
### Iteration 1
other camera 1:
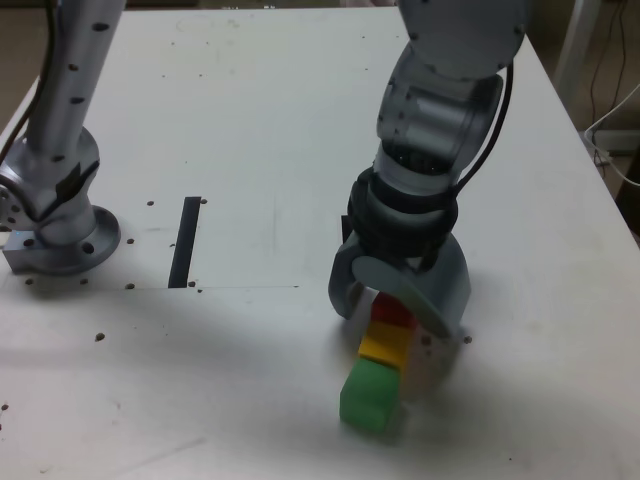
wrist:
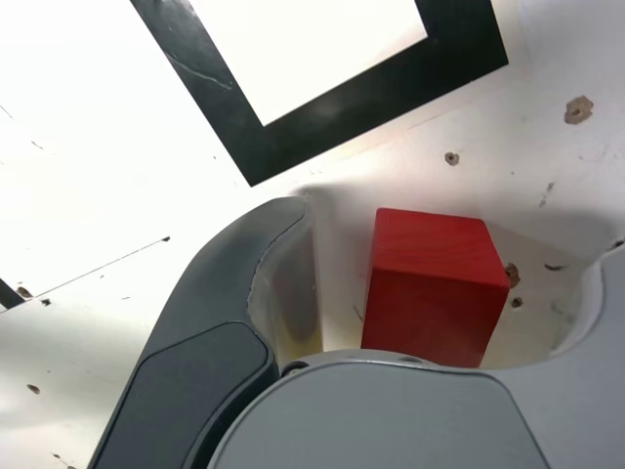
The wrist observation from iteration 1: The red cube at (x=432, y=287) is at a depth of 11.0 cm.

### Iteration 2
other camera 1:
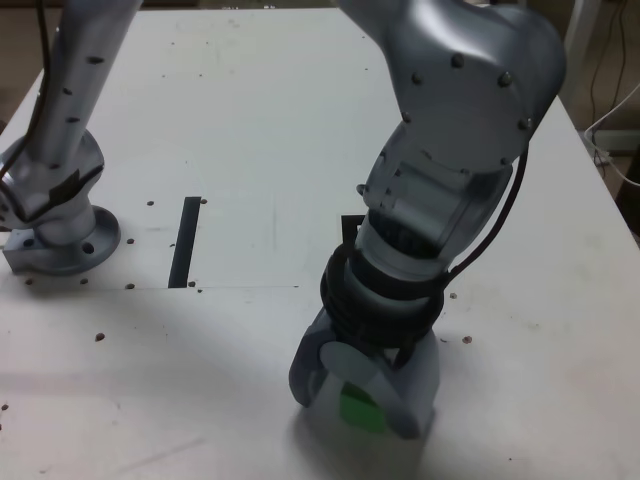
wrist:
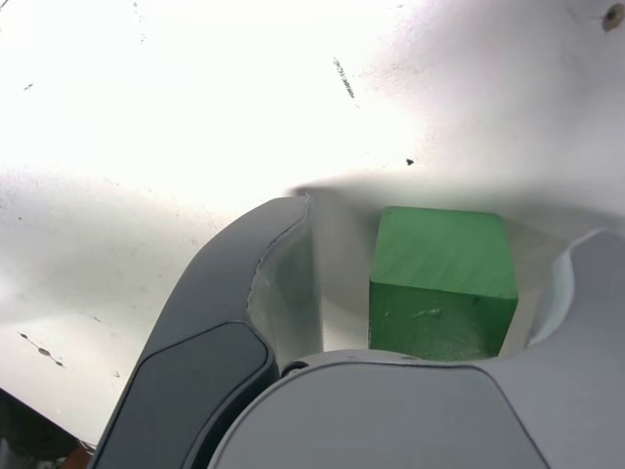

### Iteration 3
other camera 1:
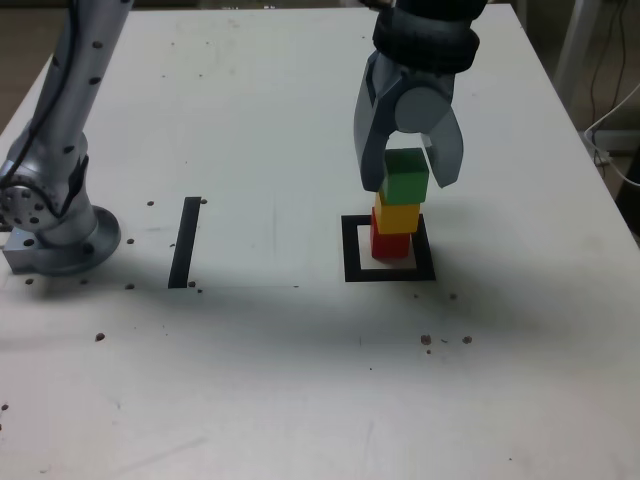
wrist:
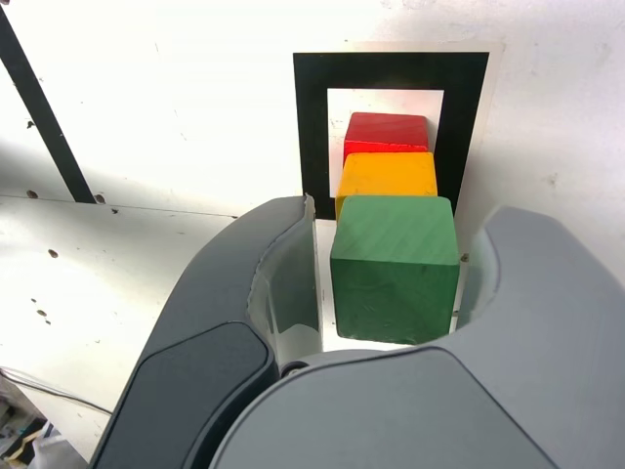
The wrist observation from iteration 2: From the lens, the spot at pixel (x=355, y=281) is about 16.7 cm away.
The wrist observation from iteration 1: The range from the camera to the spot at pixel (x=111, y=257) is 18.8 cm.
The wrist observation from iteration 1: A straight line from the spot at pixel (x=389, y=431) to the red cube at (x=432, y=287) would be 6.5 cm long.
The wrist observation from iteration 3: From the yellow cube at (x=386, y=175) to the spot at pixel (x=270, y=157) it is 10.2 cm.
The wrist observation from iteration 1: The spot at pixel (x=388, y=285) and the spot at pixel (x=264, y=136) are 7.0 cm apart.
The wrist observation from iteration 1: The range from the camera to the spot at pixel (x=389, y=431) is 5.2 cm.
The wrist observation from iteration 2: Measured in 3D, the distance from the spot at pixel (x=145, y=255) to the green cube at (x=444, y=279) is 15.0 cm.
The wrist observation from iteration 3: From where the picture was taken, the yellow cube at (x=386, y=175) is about 16.1 cm away.
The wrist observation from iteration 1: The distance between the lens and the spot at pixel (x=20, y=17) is 13.4 cm.
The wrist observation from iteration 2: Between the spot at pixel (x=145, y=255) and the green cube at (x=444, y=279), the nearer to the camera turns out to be the green cube at (x=444, y=279).
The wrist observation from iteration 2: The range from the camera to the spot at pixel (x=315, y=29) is 10.8 cm.
